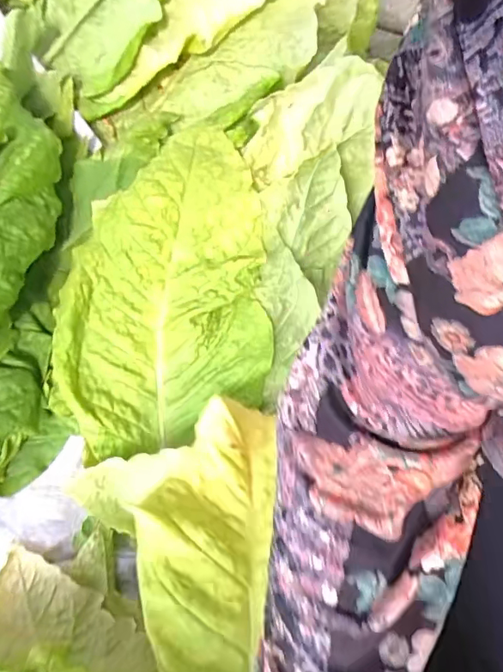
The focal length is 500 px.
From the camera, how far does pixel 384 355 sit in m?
0.224

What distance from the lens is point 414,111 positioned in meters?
0.183

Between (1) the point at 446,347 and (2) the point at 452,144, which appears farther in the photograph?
(1) the point at 446,347

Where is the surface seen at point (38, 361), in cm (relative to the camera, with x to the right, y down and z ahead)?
(-29.1, 3.5, 68.9)

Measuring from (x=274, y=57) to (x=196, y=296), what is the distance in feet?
1.343

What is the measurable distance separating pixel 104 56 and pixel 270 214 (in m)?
0.399

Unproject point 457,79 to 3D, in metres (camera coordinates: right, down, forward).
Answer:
(0.057, -0.070, 0.139)

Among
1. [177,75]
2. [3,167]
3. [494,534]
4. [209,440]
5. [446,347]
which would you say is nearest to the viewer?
[446,347]

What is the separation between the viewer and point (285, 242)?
0.720 m

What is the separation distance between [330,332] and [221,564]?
0.300 metres

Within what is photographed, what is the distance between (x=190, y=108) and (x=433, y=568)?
0.713m

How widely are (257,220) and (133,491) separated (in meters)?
0.391

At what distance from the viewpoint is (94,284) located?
678mm

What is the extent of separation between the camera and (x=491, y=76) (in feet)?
0.436

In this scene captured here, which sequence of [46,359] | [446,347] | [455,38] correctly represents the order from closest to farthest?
[455,38]
[446,347]
[46,359]

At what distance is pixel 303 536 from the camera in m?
0.275

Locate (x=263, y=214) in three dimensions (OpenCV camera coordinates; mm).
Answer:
(16, -170, 708)

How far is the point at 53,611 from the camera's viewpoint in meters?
0.588

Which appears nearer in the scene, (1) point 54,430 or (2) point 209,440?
(2) point 209,440

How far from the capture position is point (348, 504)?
26.8 centimetres

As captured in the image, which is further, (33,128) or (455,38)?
(33,128)

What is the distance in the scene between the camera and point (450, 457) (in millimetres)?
250

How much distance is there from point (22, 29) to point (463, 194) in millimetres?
821
